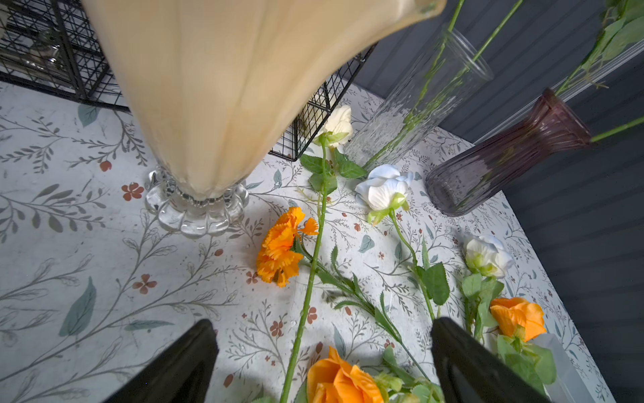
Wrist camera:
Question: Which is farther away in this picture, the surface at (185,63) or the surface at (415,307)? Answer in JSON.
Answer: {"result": "surface at (415,307)"}

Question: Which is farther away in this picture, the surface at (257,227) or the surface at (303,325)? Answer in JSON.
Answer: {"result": "surface at (257,227)"}

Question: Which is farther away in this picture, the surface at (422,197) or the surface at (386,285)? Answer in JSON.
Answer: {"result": "surface at (422,197)"}

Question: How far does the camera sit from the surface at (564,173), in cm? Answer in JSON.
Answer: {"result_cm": 57.5}

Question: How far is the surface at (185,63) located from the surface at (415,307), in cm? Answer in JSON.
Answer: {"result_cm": 33.1}

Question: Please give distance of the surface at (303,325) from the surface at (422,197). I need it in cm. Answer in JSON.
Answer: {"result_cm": 33.0}

